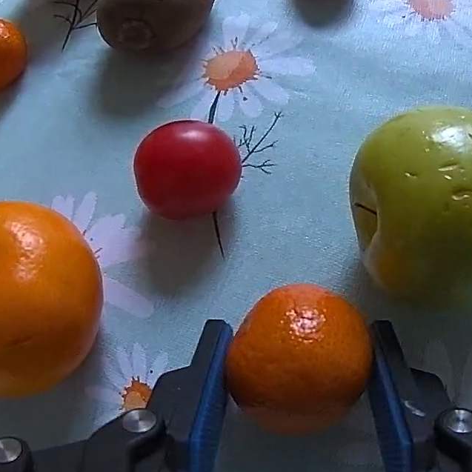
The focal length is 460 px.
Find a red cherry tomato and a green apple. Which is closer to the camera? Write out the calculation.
Red cherry tomato: at (188, 164), depth ≈ 12.9 cm
Green apple: at (447, 191), depth ≈ 9.2 cm
Depths: 9.2 < 12.9
Closer: green apple
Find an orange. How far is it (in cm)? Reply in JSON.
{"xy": [11, 291], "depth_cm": 9.6}
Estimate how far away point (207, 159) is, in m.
0.130
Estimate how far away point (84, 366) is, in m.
0.128
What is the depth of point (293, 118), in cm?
16.2
